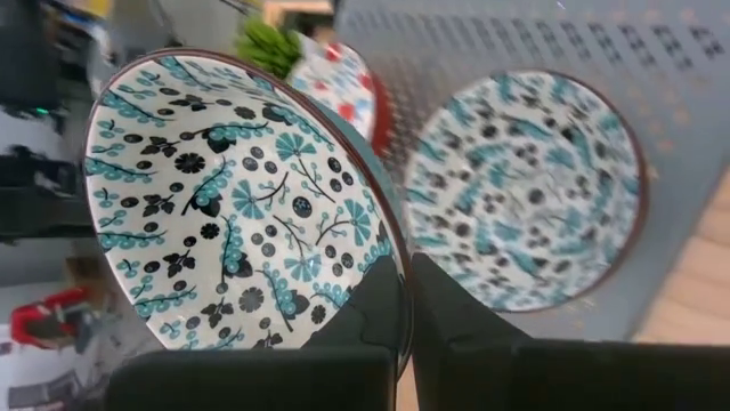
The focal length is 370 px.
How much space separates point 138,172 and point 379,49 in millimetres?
245

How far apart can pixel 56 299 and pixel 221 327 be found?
527.8 centimetres

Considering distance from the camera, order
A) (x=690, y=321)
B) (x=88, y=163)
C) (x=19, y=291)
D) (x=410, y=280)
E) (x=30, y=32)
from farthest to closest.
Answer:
(x=19, y=291) → (x=30, y=32) → (x=690, y=321) → (x=88, y=163) → (x=410, y=280)

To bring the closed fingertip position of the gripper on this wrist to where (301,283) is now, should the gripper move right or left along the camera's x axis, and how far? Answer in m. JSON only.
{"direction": "left", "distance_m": 0.037}

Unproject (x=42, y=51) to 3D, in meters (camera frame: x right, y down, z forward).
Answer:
(-0.682, -0.333, 0.784)

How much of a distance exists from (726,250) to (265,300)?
1.154ft

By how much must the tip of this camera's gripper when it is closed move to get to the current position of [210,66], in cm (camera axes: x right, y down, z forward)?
(-5.6, -6.0, 0.0)

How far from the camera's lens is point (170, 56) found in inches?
4.35

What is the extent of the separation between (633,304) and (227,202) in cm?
35.4

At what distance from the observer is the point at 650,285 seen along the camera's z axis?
1.048 feet

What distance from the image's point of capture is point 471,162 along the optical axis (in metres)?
0.225

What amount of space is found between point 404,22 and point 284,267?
243mm

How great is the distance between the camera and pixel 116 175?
0.149 m

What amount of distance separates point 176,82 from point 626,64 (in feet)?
0.830

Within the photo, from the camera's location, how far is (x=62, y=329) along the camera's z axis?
408.3 centimetres

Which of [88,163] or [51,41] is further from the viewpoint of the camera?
[51,41]

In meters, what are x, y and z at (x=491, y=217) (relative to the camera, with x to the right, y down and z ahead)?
(0.078, 0.006, 0.223)

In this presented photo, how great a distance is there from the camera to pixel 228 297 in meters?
0.170

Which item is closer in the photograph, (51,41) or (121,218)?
(121,218)

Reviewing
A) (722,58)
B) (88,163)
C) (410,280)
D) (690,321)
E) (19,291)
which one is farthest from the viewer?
(19,291)

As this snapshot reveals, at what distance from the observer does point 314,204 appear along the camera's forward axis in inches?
6.15

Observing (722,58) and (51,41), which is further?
(51,41)

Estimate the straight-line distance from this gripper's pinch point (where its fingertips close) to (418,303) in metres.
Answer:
0.029

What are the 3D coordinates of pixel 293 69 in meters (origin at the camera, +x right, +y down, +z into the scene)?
(-0.100, -0.202, 0.538)

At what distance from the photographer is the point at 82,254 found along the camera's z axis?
15.911 feet

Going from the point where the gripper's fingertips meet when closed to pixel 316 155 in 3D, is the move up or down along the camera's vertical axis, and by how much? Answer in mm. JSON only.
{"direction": "up", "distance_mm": 39}

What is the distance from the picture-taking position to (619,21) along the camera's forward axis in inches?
9.02
